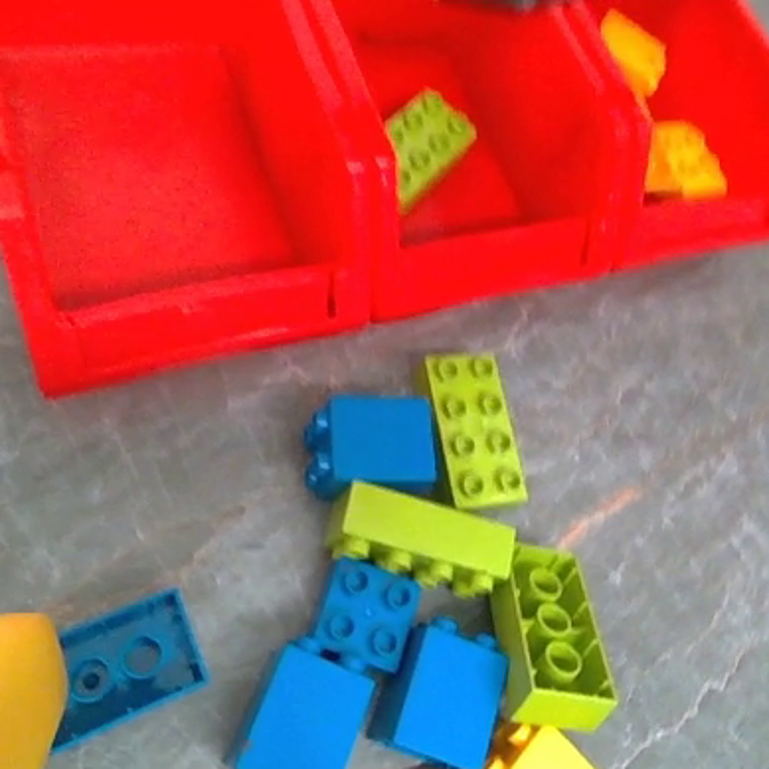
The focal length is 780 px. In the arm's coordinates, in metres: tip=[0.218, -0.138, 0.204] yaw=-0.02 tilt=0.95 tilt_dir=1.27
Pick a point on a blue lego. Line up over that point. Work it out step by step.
Blue lego: pixel (133, 657)
Spot straight below the gripper: (228, 704)
Offset right in the image: about -0.033 m
Offset up in the image: about 0.013 m
Image right, in the arm's axes = (cos(yaw), sin(yaw)) = (cos(-0.02), sin(-0.02)) = (1.000, -0.020)
Image up, in the arm's axes = (-sin(yaw), cos(yaw)) = (0.020, 1.000)
Move = offset right * image right + offset up * image up = -0.033 * (1.000, -0.020) + 0.013 * (0.020, 1.000) = (-0.033, 0.014) m
Target = tip + move = (0.218, -0.138) + (-0.033, 0.014) = (0.185, -0.124) m
Length of the move = sqrt((-0.033)^2 + 0.014^2) = 0.036 m
Lined up to begin with (within 0.02 m)? 0.036 >= 0.02, so no
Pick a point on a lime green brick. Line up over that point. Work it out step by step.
Lime green brick: pixel (431, 542)
Spot straight below the gripper: (228, 704)
Offset right in the image: about 0.061 m
Offset up in the image: about 0.052 m
Image right, in the arm's axes = (cos(yaw), sin(yaw)) = (cos(-0.02), sin(-0.02)) = (1.000, -0.020)
Image up, in the arm's axes = (-sin(yaw), cos(yaw)) = (0.020, 1.000)
Move = offset right * image right + offset up * image up = 0.061 * (1.000, -0.020) + 0.052 * (0.020, 1.000) = (0.062, 0.051) m
Target = tip + move = (0.218, -0.138) + (0.062, 0.051) = (0.280, -0.087) m
Length of the move = sqrt(0.062^2 + 0.051^2) = 0.080 m
Lined up to begin with (within 0.02 m)? 0.080 >= 0.02, so no
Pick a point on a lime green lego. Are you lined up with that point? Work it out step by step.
Lime green lego: pixel (560, 684)
Spot straight below the gripper: (228, 704)
Offset right in the image: about 0.105 m
Offset up in the image: about 0.006 m
Image right, in the arm's axes = (cos(yaw), sin(yaw)) = (cos(-0.02), sin(-0.02)) = (1.000, -0.020)
Image up, in the arm's axes = (-sin(yaw), cos(yaw)) = (0.020, 1.000)
Move = offset right * image right + offset up * image up = 0.105 * (1.000, -0.020) + 0.006 * (0.020, 1.000) = (0.105, 0.004) m
Target = tip + move = (0.218, -0.138) + (0.105, 0.004) = (0.323, -0.134) m
Length of the move = sqrt(0.105^2 + 0.004^2) = 0.105 m
Lined up (within 0.02 m)? 0.105 >= 0.02, so no
